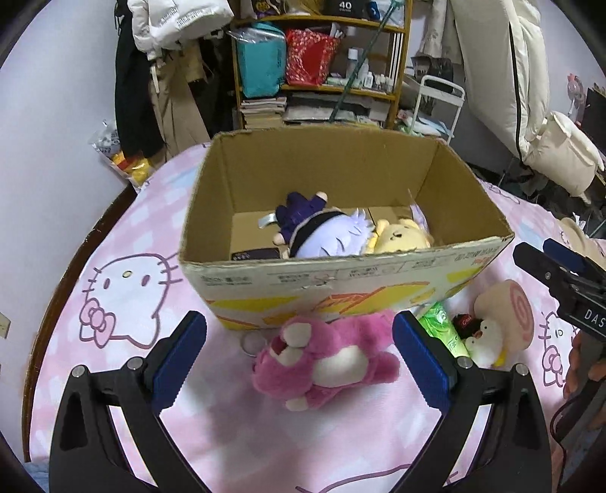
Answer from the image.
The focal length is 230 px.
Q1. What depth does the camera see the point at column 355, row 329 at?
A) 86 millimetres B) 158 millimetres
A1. B)

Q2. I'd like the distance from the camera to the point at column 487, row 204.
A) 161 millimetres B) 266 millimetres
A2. A)

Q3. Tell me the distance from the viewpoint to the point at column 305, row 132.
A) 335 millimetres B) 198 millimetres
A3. B)

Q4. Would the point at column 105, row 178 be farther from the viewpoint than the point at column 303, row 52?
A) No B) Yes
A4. B)

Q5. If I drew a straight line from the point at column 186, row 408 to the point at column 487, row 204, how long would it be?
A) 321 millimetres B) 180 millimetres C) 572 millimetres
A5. A)

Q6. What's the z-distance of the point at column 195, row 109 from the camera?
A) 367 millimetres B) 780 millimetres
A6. B)

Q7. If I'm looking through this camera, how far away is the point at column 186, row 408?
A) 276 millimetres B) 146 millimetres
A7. B)

